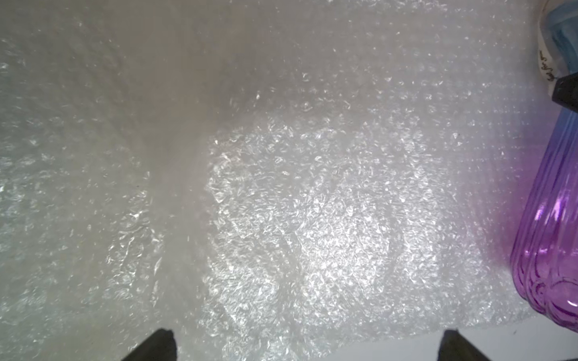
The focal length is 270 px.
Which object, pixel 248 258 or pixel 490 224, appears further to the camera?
pixel 490 224

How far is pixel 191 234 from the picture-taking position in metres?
0.20

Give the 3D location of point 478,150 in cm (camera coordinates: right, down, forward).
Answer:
(16.7, -2.5, 22.4)

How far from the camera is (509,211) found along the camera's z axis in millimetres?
242

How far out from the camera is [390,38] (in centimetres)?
19.6

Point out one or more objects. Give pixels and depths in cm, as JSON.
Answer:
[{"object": "bubble wrap", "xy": [297, 203], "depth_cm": 21.0}]

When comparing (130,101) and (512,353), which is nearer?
(130,101)

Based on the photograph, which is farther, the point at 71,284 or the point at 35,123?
the point at 71,284

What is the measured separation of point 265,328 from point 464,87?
252 millimetres

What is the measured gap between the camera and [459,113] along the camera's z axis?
215mm

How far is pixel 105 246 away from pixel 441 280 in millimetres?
285

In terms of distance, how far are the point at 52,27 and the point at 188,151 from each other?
94 millimetres

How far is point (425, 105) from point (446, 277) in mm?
156

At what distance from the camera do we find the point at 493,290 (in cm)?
26.0

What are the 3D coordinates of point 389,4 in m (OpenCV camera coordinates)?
(0.072, -0.117, 0.191)

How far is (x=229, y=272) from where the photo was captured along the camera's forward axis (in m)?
0.21

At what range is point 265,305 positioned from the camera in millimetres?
225

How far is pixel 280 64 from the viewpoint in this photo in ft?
0.62
